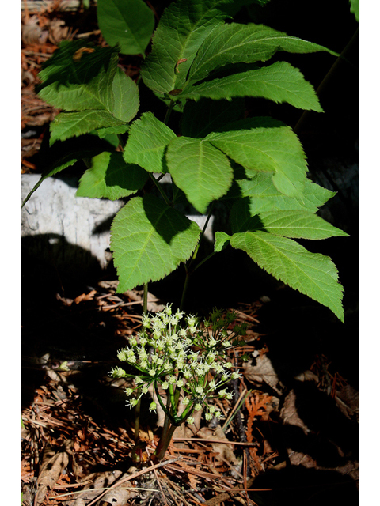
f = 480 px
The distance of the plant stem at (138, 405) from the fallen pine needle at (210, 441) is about 10.2 cm.
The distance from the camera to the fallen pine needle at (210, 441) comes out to 46.6 cm.
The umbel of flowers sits 36.6 cm from the camera.
